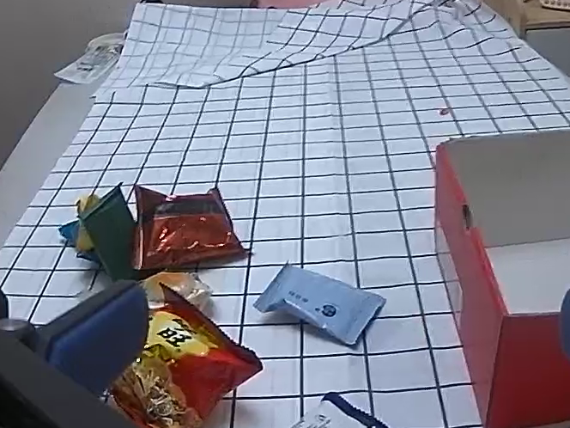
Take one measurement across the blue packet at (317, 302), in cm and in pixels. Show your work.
Physical size ≈ 8.4 cm
Opposite edges: (270, 284), (369, 322)
Apparent size = √((369 - 270)² + (322 - 284)²) = 106 px
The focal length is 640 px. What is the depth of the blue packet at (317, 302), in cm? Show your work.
Distance from the camera = focal length · physical size / apparent size = 640 · 8.4 / 106 = 50.7 cm
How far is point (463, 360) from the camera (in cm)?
44.5
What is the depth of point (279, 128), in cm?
80.8
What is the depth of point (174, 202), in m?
0.549
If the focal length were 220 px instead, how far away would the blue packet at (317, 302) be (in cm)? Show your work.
Distance from the camera = focal length · physical size / apparent size = 220 · 8.4 / 106 = 17.4 cm
